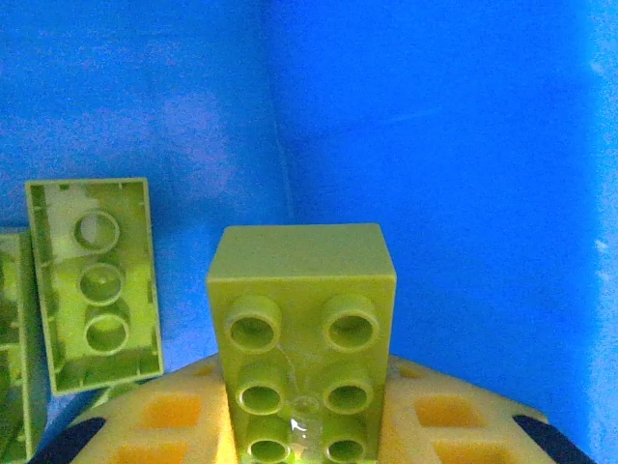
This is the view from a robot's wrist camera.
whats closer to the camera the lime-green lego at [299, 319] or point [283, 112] the lime-green lego at [299, 319]
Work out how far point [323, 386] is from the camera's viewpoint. about 68 millimeters
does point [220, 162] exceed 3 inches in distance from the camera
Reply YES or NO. YES
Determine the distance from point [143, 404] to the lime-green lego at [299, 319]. about 32 millimeters
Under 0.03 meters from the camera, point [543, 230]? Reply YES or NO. NO
